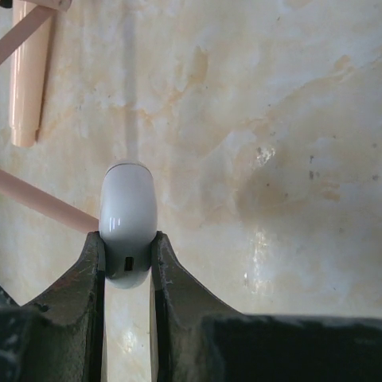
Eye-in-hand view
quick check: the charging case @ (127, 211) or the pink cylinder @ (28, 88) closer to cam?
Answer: The charging case, I think.
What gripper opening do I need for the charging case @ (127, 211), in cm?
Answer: 2.1 cm
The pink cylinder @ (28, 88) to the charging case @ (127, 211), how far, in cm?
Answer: Roughly 26.3 cm.
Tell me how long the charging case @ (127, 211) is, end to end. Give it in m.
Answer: 0.049 m end to end.
